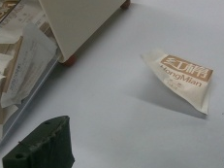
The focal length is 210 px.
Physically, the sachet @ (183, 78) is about 0.062m in length.
